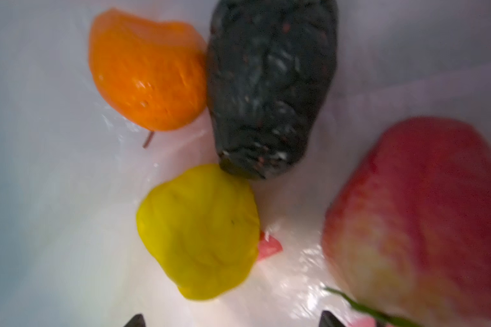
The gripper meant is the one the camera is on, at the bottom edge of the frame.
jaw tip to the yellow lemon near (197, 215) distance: 4 centimetres.
